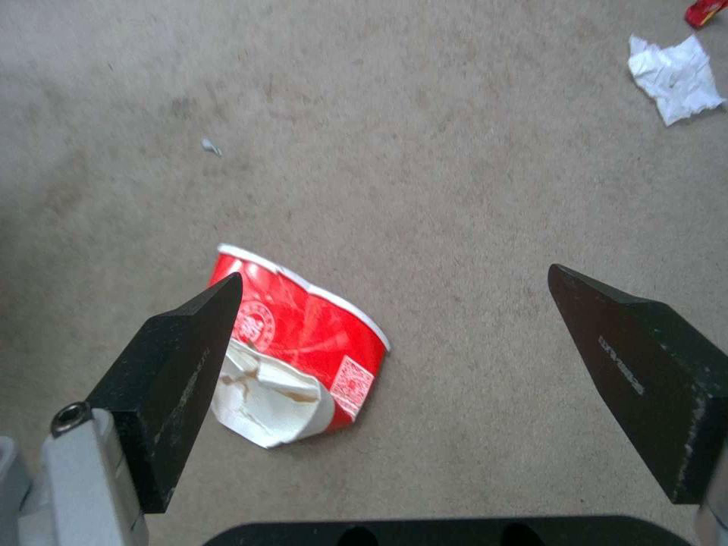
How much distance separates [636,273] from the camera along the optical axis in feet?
1.206

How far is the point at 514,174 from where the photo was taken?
0.394 m

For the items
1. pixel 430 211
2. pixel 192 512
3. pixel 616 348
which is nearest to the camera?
pixel 616 348

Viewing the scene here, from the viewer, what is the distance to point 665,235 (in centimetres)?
38.8

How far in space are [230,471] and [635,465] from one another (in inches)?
12.75

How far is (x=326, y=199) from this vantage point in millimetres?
356

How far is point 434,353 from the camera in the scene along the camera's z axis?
0.316 m

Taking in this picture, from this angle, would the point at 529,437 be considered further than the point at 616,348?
Yes

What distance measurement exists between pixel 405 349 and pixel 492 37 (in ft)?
1.120

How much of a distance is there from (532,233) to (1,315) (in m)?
0.467

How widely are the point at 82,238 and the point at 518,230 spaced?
15.82 inches

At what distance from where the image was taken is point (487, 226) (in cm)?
36.7

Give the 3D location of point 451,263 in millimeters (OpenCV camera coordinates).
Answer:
(81, -6, 348)

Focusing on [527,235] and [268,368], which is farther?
[527,235]

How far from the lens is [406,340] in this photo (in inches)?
12.46

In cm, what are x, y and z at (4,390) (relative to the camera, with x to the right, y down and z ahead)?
(-26.9, 6.6, 27.2)

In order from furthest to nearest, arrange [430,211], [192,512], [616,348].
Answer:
[430,211] > [192,512] > [616,348]

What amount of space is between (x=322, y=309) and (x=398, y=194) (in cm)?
13.0

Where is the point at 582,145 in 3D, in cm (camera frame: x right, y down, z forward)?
(25.0, -11.0, 42.0)

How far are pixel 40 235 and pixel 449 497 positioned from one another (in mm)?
375

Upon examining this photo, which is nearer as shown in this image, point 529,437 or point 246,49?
point 529,437

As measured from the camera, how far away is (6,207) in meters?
0.316

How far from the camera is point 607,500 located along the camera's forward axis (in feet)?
0.950
